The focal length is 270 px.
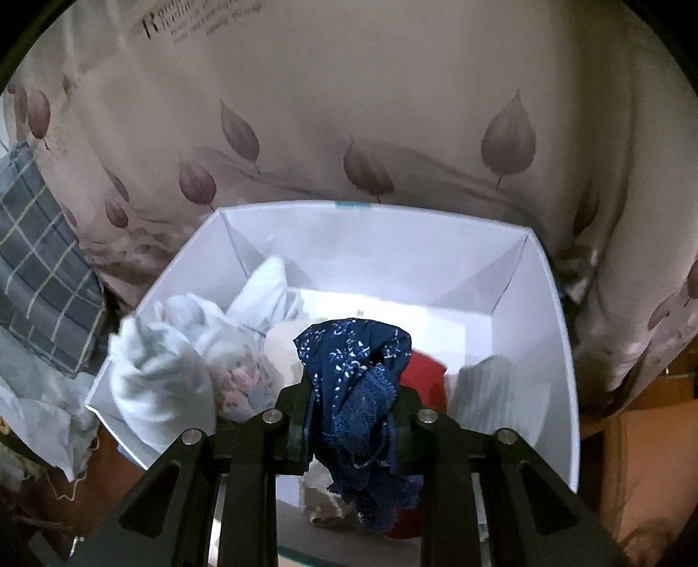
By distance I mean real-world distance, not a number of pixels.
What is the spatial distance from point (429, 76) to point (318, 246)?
18.9cm

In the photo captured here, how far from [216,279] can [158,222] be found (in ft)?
0.93

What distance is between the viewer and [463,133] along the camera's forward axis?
0.636ft

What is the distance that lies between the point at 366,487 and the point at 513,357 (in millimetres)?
169

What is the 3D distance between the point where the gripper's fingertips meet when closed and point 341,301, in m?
0.17

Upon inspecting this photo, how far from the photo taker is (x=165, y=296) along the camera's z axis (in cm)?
19.0

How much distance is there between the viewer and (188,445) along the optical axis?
2.40 inches

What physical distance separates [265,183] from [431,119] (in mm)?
240

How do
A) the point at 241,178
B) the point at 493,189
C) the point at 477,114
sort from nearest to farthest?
the point at 477,114 < the point at 493,189 < the point at 241,178

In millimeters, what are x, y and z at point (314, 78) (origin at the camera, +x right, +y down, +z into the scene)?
(-30, -198, 186)

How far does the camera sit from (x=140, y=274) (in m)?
0.57

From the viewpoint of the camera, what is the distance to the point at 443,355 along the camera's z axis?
0.25 meters

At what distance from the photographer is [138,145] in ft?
0.87

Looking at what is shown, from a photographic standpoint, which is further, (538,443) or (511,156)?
(511,156)

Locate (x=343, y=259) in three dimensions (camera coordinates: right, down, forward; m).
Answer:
(-0.004, -0.036, 0.261)

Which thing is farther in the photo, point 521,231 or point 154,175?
point 154,175

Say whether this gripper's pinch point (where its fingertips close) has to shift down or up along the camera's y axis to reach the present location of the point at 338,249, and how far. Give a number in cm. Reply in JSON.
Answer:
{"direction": "up", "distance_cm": 8.0}

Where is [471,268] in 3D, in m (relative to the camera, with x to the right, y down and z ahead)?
(0.113, -0.025, 0.227)

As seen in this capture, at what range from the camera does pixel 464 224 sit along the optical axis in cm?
19.8

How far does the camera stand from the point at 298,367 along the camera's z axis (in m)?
0.18

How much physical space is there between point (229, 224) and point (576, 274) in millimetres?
473

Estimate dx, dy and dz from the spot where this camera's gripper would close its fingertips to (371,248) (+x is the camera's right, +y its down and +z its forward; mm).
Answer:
(21, -80, 114)

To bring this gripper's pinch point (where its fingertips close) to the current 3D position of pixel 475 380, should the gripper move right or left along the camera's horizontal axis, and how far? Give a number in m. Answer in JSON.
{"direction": "right", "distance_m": 0.061}

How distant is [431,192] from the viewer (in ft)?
0.90

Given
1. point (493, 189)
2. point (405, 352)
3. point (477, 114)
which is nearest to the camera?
point (405, 352)

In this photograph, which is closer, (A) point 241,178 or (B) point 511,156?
(B) point 511,156

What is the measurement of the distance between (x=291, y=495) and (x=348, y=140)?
12.95 inches
